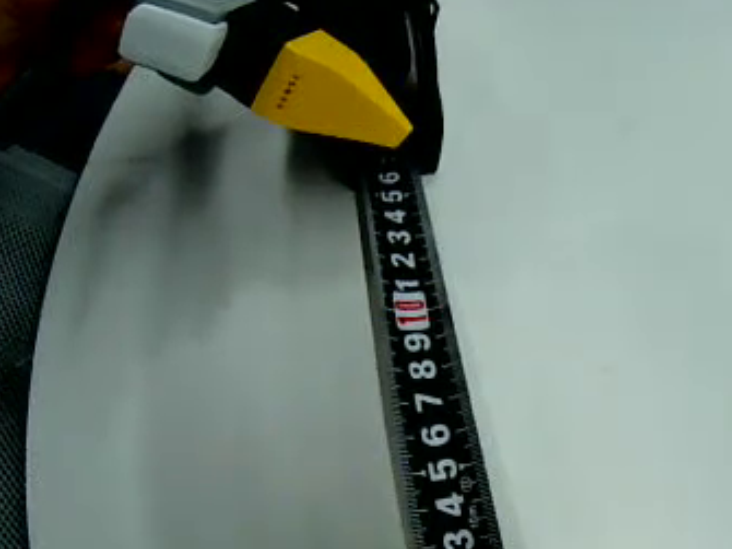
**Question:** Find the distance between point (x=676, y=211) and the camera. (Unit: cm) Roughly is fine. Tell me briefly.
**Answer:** The range from the camera to point (x=676, y=211) is 16 cm.

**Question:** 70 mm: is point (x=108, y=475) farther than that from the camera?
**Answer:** Yes.

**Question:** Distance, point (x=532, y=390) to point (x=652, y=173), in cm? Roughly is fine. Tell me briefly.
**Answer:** The segment joining point (x=532, y=390) and point (x=652, y=173) has a length of 11 cm.

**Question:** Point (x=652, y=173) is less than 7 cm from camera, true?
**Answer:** No.

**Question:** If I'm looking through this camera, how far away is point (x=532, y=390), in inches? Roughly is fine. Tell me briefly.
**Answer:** The camera sees point (x=532, y=390) at a depth of 5 in.

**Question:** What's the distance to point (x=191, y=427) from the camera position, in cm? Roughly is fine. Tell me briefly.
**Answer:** From the viewpoint of this photo, point (x=191, y=427) is 16 cm away.

